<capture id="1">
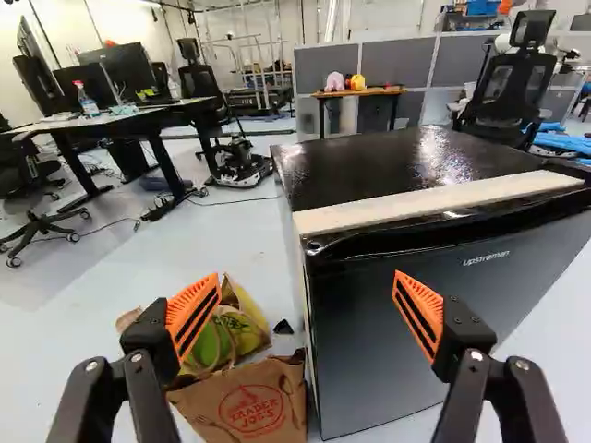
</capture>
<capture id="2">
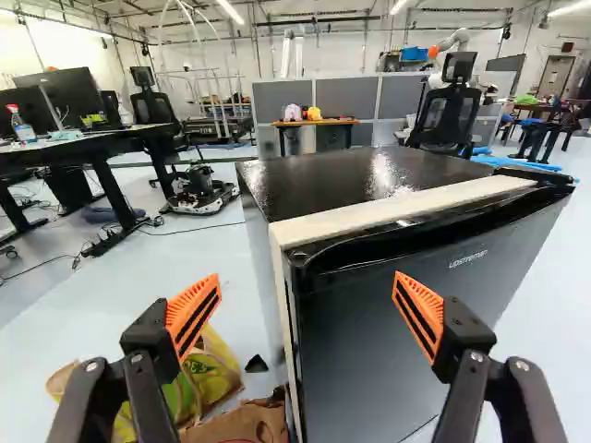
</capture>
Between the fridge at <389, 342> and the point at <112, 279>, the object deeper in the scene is the point at <112, 279>.
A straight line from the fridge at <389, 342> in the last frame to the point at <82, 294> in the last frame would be 1654 mm long.
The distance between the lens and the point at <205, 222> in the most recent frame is 1920 mm.
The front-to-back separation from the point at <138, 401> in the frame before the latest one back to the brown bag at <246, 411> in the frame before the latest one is 505 mm.
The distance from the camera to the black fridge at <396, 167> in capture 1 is 363 mm.
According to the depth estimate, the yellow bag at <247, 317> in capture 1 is 793 mm from the camera.
